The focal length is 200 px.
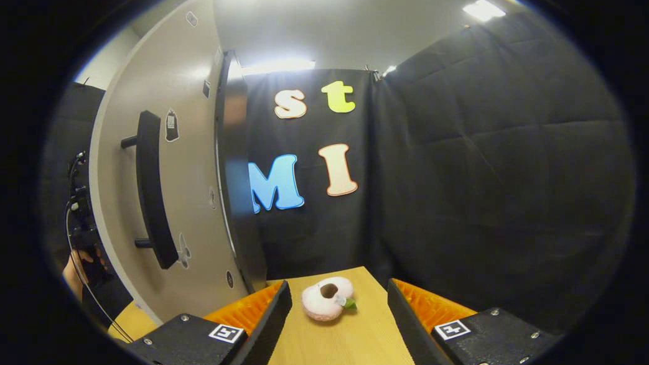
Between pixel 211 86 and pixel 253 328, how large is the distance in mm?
479

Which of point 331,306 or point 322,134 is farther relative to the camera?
point 322,134

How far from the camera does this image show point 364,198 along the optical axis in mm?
1015

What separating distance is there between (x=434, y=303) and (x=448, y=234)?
0.702 meters

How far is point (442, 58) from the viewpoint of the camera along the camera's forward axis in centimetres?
60.8

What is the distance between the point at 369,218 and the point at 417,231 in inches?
11.16

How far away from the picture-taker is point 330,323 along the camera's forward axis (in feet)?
1.576

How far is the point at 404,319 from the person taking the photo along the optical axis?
0.086m

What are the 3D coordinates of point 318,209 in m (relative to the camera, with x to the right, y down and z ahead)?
(-0.032, 0.151, 0.983)

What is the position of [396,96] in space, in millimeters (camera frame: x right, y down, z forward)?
(371, -531, 920)

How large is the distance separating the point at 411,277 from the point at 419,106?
91.7 cm

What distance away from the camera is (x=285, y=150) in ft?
3.317

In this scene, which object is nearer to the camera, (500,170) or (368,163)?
(500,170)

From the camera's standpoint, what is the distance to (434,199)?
719 mm

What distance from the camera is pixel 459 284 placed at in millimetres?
540

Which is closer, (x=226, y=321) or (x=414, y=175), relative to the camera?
(x=226, y=321)

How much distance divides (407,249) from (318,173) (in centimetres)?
61.0

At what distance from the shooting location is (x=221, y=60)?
36.8 cm

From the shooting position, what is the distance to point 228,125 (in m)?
0.437

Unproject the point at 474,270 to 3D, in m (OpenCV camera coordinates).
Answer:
(0.543, 0.356, 0.501)

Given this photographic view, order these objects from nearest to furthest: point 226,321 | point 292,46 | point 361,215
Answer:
point 226,321 → point 361,215 → point 292,46

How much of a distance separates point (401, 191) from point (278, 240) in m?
0.661

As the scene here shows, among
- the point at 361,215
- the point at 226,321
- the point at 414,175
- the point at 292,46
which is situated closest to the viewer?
the point at 226,321
